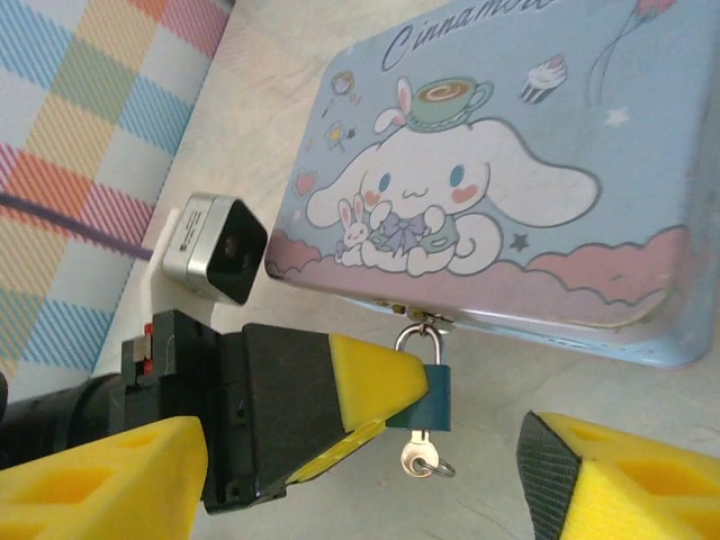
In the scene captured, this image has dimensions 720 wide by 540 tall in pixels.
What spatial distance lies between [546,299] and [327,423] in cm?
7.9

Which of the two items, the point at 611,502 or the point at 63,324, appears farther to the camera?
the point at 63,324

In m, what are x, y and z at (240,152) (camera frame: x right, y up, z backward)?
(-0.123, 0.128, -0.475)

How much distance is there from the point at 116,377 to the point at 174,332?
47mm

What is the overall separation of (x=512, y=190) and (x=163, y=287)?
0.14 meters

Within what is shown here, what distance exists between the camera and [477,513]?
0.603 ft

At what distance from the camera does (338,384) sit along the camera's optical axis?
0.494 feet

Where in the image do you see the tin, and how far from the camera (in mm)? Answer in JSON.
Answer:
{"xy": [630, 113], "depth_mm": 116}

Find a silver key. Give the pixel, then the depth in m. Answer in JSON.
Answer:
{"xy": [415, 458], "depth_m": 0.159}

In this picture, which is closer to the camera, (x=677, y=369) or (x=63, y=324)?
(x=677, y=369)

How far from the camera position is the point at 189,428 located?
8.7 centimetres

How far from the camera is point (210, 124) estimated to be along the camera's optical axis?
56.8 cm

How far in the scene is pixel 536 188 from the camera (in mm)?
129

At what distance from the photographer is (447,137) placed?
16.0cm

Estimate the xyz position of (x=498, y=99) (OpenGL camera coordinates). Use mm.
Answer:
(49, 58, -149)

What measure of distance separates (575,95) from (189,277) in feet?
0.51

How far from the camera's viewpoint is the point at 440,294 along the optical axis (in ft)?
0.46

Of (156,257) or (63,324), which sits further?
(63,324)

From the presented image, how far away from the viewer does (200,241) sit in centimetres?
18.6

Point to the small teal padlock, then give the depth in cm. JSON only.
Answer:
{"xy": [438, 403], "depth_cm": 16.3}
